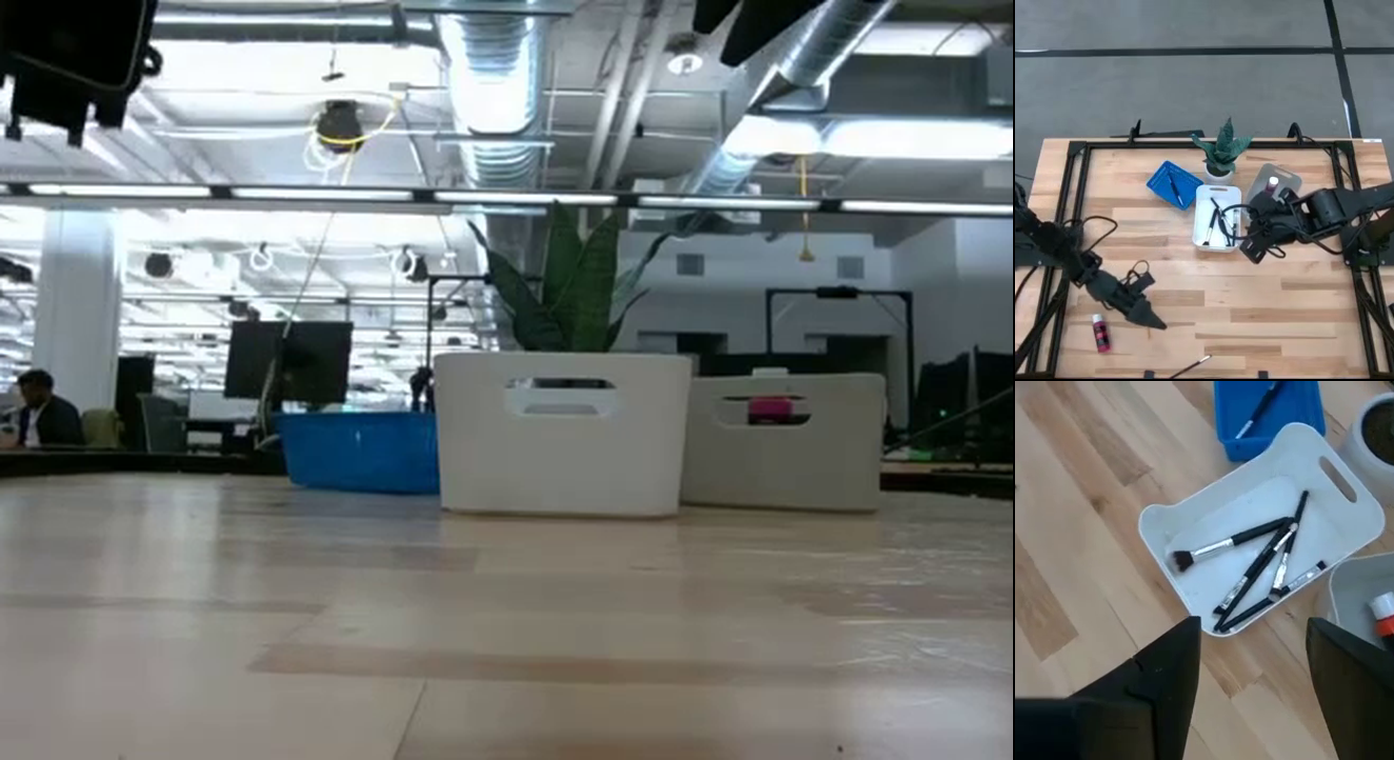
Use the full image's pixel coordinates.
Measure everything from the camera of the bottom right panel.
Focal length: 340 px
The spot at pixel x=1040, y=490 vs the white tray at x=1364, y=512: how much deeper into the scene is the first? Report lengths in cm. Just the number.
9.5
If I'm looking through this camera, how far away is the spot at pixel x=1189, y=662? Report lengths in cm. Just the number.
8.5
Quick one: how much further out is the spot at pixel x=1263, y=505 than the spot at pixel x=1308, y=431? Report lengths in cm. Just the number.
6.3
